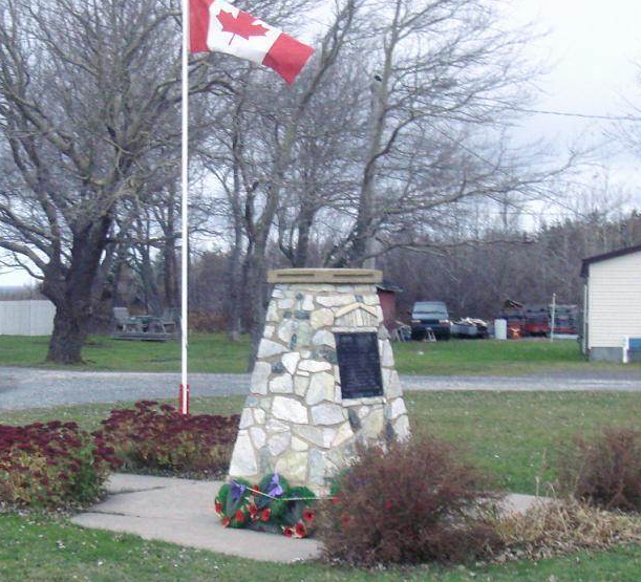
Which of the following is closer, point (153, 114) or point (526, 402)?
point (526, 402)

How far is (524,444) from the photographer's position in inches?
527

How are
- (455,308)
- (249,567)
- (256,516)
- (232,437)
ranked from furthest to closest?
(455,308) > (232,437) > (256,516) > (249,567)

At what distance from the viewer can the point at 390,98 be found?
27.4m

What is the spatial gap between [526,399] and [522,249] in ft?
66.0

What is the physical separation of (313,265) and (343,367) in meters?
31.0

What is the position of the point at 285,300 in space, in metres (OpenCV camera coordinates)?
(-0.28, 0.08, 9.02)

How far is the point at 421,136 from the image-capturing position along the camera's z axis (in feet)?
89.4

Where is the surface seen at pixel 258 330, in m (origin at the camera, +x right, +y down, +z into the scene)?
(-1.51, 0.97, 27.36)

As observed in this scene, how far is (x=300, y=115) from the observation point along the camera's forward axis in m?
25.8

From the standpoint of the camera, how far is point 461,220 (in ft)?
90.9

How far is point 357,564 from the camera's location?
739cm

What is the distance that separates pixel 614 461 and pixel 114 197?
1819cm

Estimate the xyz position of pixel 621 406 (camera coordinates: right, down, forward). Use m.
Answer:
(5.04, 1.93, 18.81)

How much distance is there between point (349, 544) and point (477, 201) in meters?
20.7

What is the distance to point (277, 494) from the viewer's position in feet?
28.3

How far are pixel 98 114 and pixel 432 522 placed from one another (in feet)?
66.0

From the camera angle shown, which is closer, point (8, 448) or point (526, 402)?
point (8, 448)

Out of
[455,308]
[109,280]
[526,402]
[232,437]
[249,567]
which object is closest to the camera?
[249,567]

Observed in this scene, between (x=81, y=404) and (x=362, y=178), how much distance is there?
10412 mm

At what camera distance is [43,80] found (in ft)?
88.1

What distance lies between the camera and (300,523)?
8.50 metres

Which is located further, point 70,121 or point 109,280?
point 109,280
